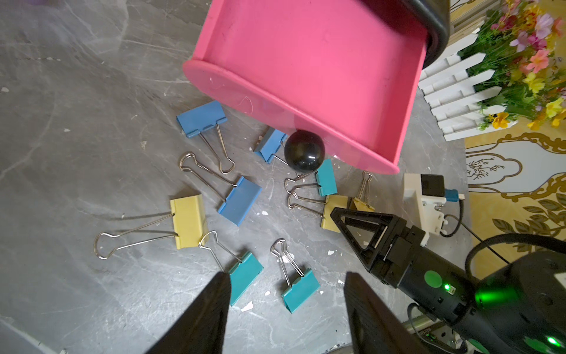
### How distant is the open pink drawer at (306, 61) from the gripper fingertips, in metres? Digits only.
0.151

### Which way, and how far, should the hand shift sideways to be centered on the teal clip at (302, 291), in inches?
right 0.9

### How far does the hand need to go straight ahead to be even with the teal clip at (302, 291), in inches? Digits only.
4.1

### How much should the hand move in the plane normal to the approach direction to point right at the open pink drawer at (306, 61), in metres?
right 0.018, up 0.091

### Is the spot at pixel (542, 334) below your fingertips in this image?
yes

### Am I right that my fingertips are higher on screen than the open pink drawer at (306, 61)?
no

